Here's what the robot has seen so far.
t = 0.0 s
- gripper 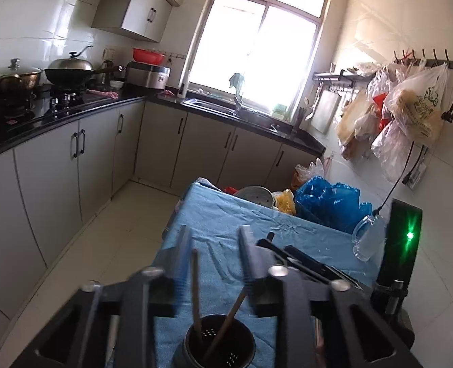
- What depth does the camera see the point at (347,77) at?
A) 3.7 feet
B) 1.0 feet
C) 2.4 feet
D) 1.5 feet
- A
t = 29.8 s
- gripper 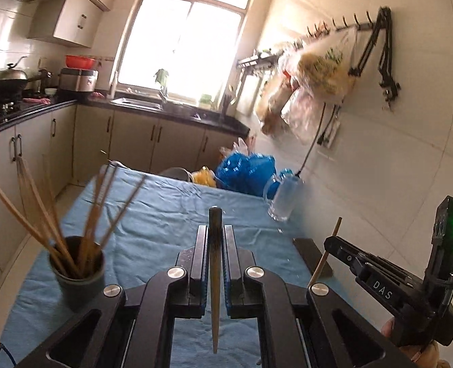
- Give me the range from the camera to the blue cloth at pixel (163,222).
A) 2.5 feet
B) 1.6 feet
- B
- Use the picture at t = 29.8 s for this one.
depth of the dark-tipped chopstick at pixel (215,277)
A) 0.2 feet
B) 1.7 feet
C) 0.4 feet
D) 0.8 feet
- C
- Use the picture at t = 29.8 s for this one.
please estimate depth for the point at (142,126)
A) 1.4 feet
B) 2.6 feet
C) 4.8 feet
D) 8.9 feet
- C
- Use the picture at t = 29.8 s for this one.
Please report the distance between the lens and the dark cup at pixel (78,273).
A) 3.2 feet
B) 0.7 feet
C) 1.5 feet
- B
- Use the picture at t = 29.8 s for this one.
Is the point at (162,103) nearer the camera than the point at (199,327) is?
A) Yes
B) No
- B
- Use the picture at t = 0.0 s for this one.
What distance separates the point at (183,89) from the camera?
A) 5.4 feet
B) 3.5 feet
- A
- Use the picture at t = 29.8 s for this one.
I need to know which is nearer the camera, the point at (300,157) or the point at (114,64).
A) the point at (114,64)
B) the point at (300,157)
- B
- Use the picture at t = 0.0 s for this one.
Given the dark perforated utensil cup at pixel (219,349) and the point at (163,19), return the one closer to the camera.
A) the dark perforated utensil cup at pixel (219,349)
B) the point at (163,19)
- A
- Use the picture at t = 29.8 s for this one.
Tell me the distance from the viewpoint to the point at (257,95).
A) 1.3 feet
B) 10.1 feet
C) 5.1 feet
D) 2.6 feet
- C
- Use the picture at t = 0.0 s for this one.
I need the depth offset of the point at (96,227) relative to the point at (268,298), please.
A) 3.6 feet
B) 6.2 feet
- A
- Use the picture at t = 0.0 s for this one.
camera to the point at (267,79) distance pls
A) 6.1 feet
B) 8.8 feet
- A
